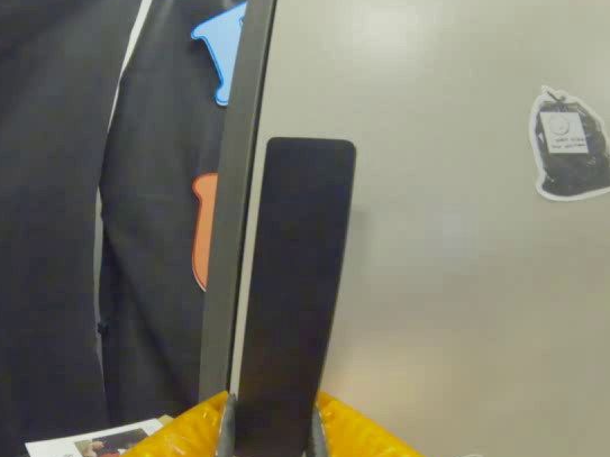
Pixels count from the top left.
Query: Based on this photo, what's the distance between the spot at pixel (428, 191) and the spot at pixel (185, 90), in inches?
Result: 27.6
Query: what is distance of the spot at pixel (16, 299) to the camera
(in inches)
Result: 23.0
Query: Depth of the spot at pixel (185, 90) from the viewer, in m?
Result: 0.692
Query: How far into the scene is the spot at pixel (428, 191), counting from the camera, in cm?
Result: 14.6
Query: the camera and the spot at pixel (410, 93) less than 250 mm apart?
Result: yes
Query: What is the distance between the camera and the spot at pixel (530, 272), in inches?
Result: 5.2
